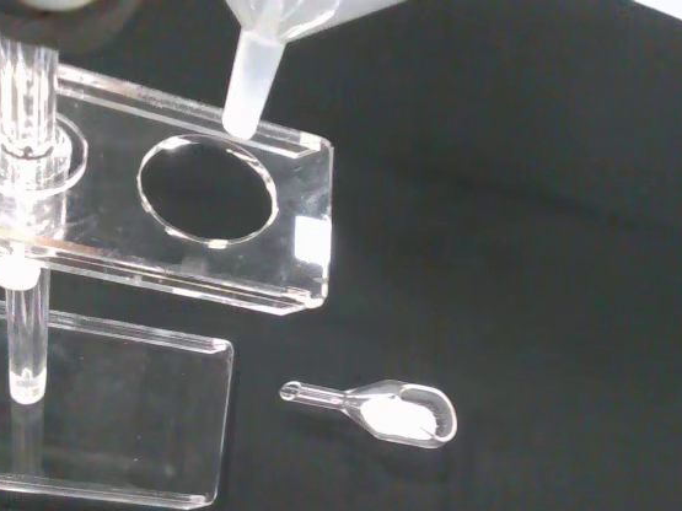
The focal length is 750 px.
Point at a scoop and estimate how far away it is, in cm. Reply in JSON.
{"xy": [386, 410], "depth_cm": 43.8}
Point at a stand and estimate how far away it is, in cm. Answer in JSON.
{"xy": [299, 234], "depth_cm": 24.9}
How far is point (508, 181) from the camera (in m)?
0.596
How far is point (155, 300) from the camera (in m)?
0.432
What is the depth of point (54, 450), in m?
0.369
